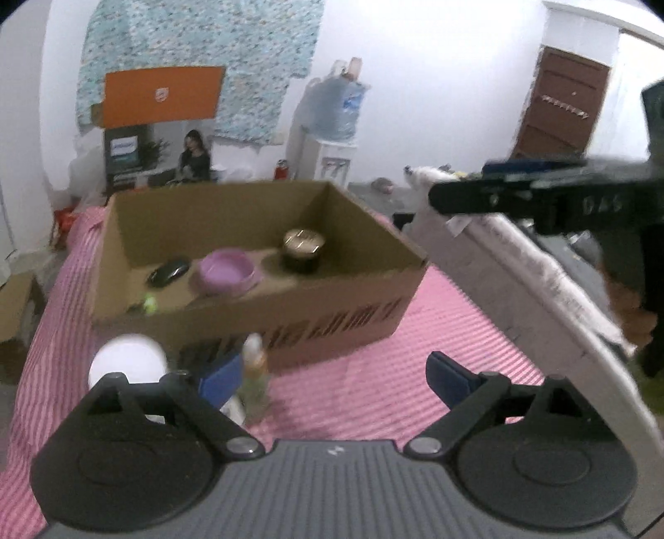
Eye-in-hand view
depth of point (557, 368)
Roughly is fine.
53cm
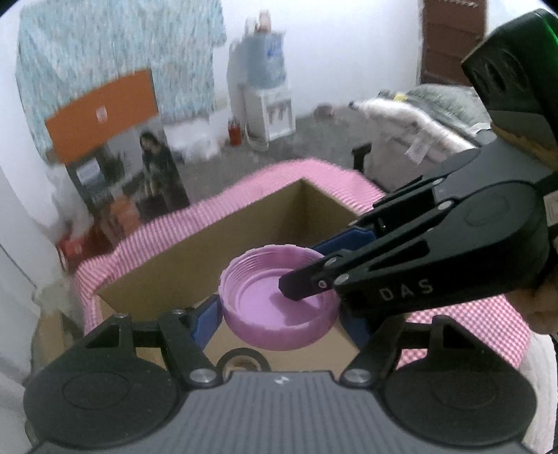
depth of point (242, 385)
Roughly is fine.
5cm
